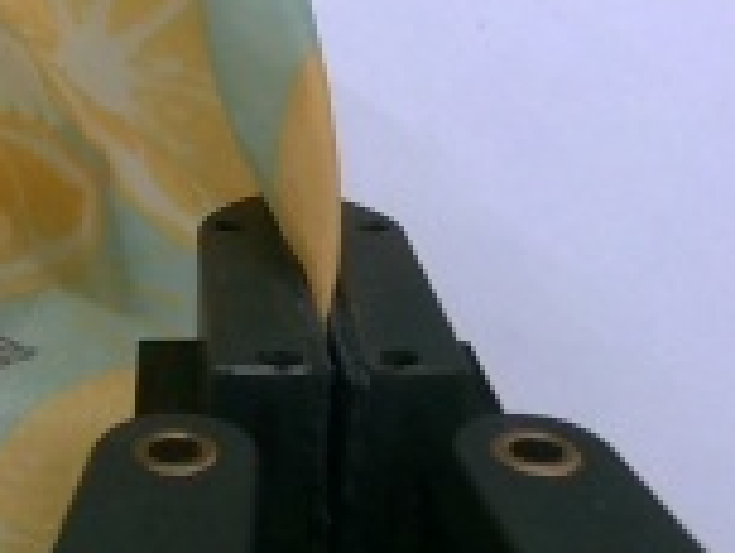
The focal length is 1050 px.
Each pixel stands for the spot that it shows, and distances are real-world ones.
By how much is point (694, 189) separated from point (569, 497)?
258 mm

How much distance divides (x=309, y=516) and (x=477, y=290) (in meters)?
0.19

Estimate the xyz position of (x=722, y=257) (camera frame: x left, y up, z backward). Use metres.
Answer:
(-0.094, 0.006, -0.301)

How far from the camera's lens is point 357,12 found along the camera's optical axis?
0.30 meters

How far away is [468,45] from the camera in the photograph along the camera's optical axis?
0.31 m

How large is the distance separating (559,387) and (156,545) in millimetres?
205

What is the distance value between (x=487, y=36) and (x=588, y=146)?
0.148 ft

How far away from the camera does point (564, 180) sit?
0.30 metres

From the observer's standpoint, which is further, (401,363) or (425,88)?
(425,88)

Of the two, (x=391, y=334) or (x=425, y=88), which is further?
(x=425, y=88)

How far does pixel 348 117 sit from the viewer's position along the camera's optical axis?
0.28 meters

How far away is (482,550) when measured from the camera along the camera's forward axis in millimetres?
67

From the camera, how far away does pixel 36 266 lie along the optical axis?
14.4cm

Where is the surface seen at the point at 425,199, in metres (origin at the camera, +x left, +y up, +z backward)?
(-0.014, 0.020, -0.275)

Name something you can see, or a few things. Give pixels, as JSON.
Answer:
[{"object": "printed cloth", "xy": [98, 93]}]

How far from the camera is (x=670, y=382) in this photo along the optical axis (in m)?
0.27

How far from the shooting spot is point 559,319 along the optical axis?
0.881ft
